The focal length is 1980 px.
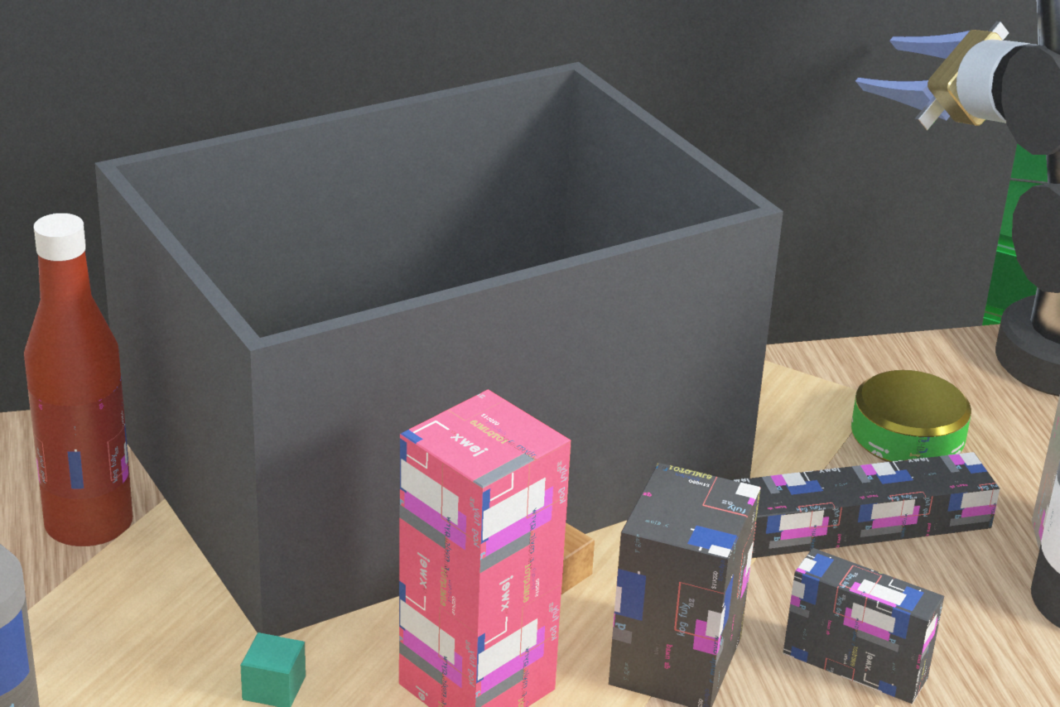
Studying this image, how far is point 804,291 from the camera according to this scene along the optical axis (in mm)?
1899

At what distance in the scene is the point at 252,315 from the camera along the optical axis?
1.440 metres

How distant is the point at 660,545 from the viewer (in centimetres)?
116.5

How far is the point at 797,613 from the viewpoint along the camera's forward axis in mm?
1246

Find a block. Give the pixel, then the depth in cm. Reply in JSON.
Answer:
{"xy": [273, 670], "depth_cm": 119.1}

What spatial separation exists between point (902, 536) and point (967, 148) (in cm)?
59.7

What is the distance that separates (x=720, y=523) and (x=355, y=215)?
41.0 cm

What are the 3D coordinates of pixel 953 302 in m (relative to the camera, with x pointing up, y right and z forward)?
(0.050, 0.417, 1.946)

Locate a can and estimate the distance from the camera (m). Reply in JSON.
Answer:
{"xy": [910, 416], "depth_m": 1.439}

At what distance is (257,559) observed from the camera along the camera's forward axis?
1.224 m

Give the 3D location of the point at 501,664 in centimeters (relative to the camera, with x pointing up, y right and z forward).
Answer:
(-18.5, -1.7, 117.3)

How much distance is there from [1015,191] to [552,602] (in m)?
1.363

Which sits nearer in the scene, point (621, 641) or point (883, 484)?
point (621, 641)

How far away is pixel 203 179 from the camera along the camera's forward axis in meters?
1.361

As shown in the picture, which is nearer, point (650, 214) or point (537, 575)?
point (537, 575)

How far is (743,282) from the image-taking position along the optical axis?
51.95 inches

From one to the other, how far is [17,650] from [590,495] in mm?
404

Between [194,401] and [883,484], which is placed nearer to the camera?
[194,401]

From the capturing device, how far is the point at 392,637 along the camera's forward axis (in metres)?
1.265
